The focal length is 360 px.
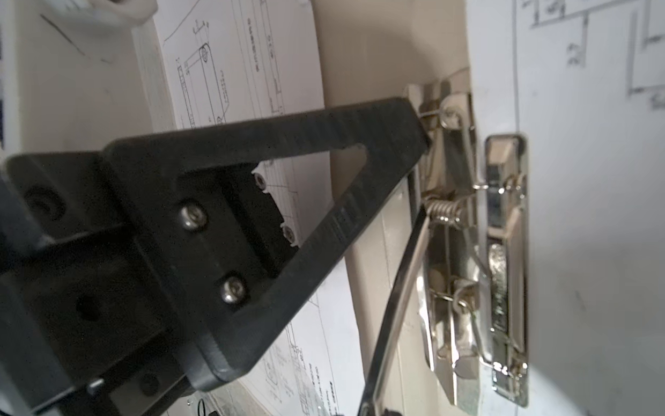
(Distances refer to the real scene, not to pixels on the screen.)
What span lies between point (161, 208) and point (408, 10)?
0.276ft

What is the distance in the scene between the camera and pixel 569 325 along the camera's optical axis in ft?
0.267

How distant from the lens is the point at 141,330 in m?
0.101

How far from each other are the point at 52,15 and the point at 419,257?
0.133 metres

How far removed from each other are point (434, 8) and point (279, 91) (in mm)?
93

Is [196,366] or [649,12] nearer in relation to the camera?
[649,12]

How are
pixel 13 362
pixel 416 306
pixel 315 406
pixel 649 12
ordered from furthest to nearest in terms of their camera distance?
pixel 315 406 → pixel 416 306 → pixel 13 362 → pixel 649 12

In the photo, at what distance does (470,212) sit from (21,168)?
10.9cm

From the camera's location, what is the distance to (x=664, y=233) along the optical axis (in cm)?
6.2

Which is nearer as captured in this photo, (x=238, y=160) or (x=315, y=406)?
(x=238, y=160)

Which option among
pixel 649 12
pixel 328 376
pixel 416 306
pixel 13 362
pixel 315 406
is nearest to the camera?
pixel 649 12

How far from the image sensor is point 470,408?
115mm

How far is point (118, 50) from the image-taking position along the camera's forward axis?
0.146m

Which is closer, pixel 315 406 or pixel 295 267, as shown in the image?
pixel 295 267

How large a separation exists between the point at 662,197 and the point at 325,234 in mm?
79

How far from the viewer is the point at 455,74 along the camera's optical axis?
9.3cm

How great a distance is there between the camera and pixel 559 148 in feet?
0.246

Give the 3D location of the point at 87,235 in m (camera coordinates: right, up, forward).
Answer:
(-0.058, -0.007, 0.094)

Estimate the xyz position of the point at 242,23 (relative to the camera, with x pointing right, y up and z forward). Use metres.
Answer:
(-0.043, 0.084, 0.188)

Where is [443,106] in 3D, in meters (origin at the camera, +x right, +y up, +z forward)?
(0.031, 0.026, 0.098)

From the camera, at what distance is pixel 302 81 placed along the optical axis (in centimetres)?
15.4

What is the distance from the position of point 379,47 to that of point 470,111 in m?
0.038

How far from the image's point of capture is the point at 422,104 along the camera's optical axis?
105 millimetres
